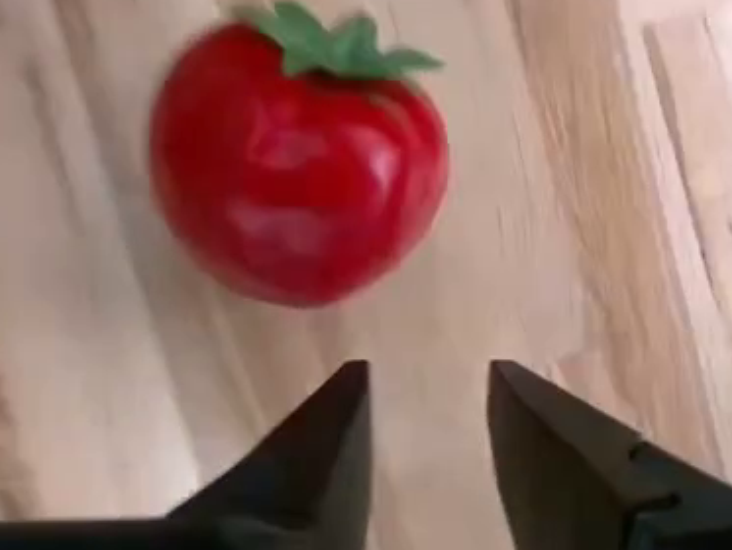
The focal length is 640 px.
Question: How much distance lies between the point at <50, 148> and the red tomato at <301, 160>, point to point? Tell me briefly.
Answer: About 9.5 centimeters, straight-line.

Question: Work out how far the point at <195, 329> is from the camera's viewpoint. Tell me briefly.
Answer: 19.1 centimeters.

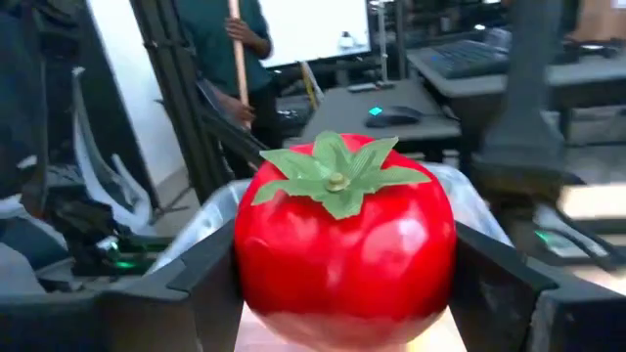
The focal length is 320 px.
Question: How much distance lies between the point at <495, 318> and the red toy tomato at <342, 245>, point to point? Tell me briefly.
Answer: About 4.0 centimeters, straight-line.

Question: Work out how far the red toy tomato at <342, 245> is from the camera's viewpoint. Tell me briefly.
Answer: 7.6 centimeters.

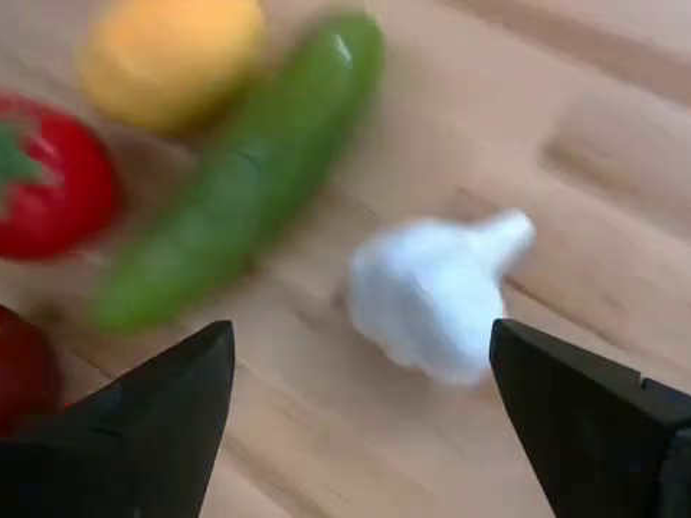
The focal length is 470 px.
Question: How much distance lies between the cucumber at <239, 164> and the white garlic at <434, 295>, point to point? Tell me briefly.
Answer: About 8.7 centimeters, straight-line.

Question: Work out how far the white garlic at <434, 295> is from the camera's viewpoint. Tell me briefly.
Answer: 15.2 centimeters.

